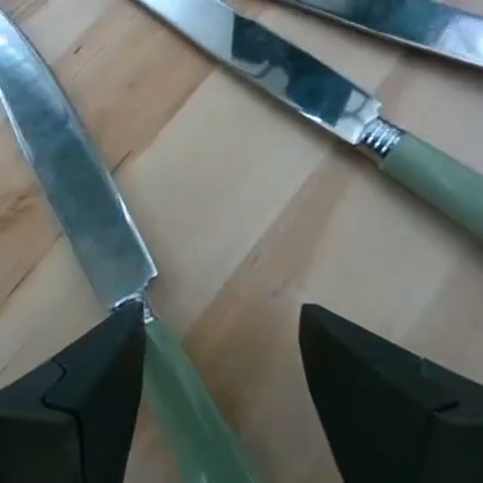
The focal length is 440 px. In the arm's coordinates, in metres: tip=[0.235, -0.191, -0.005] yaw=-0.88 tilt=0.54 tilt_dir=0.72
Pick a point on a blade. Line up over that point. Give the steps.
Blade: at (66, 176)
Where the gripper would land: (222, 322)
Offset right in the image ≈ -0.044 m
Offset up in the image ≈ 0.043 m
Image right, in the arm's axes = (cos(yaw), sin(yaw)) = (cos(-0.88), sin(-0.88)) = (0.637, -0.771)
Image up, in the arm's axes = (-sin(yaw), cos(yaw)) = (0.771, 0.637)
Move = offset right × image right + offset up × image up = -0.044 × (0.637, -0.771) + 0.043 × (0.771, 0.637) = (0.005, 0.061) m
Target = tip + move = (0.235, -0.191) + (0.005, 0.061) = (0.240, -0.130) m
Distance to move = √(0.005² + 0.061²) = 0.061 m
Lined up to begin with (within 0.02 m)? 0.061 ≥ 0.02, so no
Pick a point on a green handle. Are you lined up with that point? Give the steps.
Green handle: at (183, 395)
Where the gripper would land: (222, 322)
Offset right in the image ≈ -0.010 m
Offset up in the image ≈ -0.017 m
Image right, in the arm's axes = (cos(yaw), sin(yaw)) = (cos(-0.88), sin(-0.88)) = (0.637, -0.771)
Image up, in the arm's axes = (-sin(yaw), cos(yaw)) = (0.771, 0.637)
Move = offset right × image right + offset up × image up = -0.010 × (0.637, -0.771) + (-0.017) × (0.771, 0.637) = (-0.019, -0.003) m
Target = tip + move = (0.235, -0.191) + (-0.019, -0.003) = (0.216, -0.194) m
Distance to move = √((-0.019)² + (-0.003)²) = 0.019 m
Lined up (within 0.02 m)? 0.019 < 0.02, so yes
